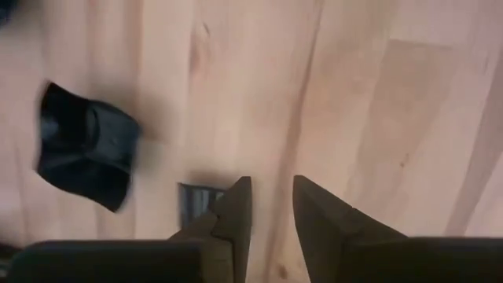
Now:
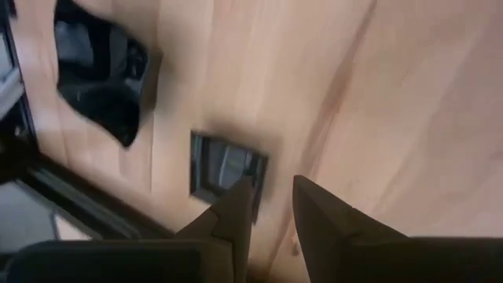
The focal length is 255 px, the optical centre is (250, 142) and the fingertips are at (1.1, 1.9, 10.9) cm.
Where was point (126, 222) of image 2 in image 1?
out of view
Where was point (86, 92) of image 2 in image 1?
[67, 165]
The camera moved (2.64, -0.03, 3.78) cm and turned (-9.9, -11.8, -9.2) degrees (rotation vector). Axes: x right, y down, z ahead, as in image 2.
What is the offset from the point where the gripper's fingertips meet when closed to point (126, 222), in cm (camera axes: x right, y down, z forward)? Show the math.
Same point in image 1: out of view, so can't triangulate
Depth ≈ 27.3 cm
Right of the camera = (x - centre x) * depth / focal length = (126 - 250) * 27.3 / 255 = -13.3 cm
Down from the camera = (y - centre y) * depth / focal length = (222 - 142) * 27.3 / 255 = 8.6 cm
Offset = (right, down, depth) - fingertips = (-13.3, 8.6, 27.3) - (1.1, 1.9, 10.9) = (-14.4, 6.7, 16.4) cm
Between the fingers? no
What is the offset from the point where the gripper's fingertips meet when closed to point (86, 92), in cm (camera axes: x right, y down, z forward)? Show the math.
Same point in image 1: (67, 165)
Lens distortion: small
Corrected for the turn = (67, 165) rotated by (9.9, 11.8, 9.2) degrees = (138, 98)
Shift in x = 138 - 86 = 52 px
Pixels from centre = 138 - 250 = -112 px
Depth = (focal length * move right - pixels from centre * move ahead) / shift = (255 * 2.64 - (-112) * 3.78) / 52 = (673.2 - (-423.36)) / 52 = 1096.56 / 52 = 21.1 cm
Right of the camera ≈ -13.7 cm
Down from the camera ≈ -4.2 cm
Offset = (right, down, depth) - fingertips = (-13.7, -4.2, 21.1) - (1.1, 1.9, 10.9) = (-14.8, -6.1, 10.2) cm
Between the fingers? no
